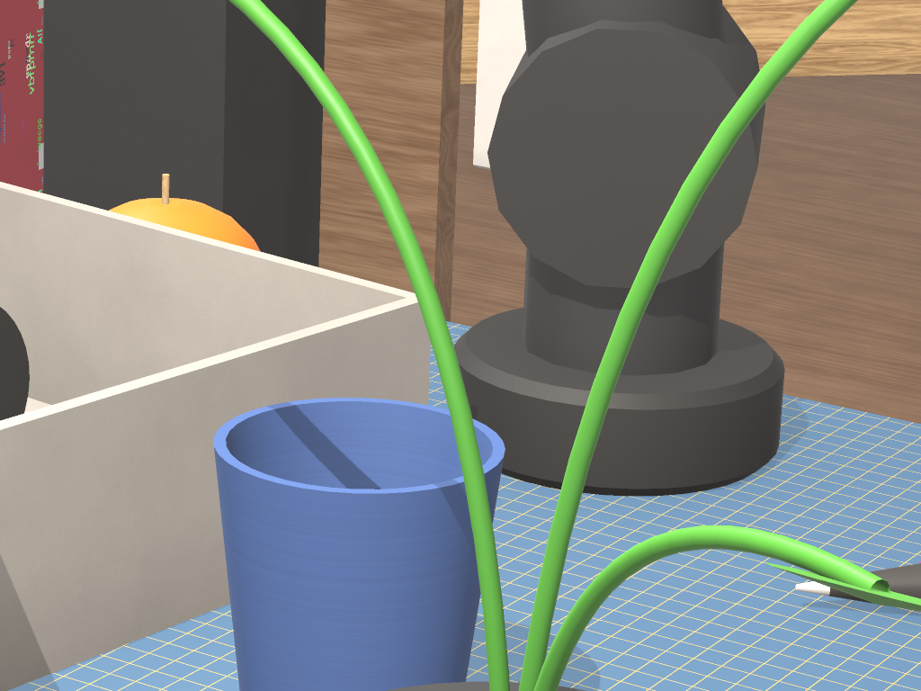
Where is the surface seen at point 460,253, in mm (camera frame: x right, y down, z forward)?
(-1, -110, 3674)

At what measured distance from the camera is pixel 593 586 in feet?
1.787

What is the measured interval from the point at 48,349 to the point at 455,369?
0.499m

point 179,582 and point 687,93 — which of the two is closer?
point 179,582

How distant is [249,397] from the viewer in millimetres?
884

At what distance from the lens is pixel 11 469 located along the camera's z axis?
815 mm

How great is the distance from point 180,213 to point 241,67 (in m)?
1.809

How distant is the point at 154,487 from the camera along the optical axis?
861 millimetres

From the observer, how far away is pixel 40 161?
1130 millimetres

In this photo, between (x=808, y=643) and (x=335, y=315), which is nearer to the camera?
(x=808, y=643)

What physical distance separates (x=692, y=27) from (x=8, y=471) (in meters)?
0.290

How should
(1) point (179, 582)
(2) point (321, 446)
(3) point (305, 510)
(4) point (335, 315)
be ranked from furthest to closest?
(4) point (335, 315) → (1) point (179, 582) → (2) point (321, 446) → (3) point (305, 510)

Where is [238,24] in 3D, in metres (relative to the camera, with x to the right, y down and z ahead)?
(-0.204, -0.295, 2.830)

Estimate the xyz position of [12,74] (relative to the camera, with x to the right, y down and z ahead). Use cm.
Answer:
(-16.0, -9.7, 110.1)

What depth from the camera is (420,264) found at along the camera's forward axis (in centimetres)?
57.1

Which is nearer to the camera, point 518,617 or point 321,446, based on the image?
point 321,446

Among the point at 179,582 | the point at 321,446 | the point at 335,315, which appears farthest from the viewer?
the point at 335,315

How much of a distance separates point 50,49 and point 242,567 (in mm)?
2233

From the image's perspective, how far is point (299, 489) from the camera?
2.375 ft

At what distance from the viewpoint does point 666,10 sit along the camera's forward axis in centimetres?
97.6

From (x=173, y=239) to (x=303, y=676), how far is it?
28.6 centimetres

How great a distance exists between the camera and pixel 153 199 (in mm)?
1069

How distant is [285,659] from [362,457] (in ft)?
0.222
